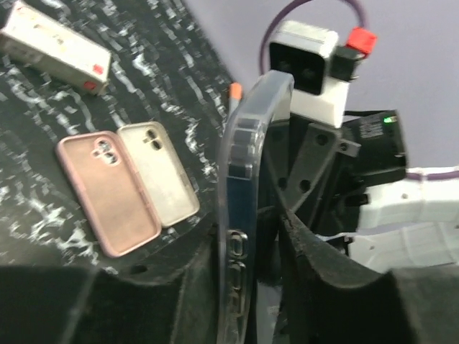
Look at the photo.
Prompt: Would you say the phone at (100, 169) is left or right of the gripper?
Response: Easy: left.

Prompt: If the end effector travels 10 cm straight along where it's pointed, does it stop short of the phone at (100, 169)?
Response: yes

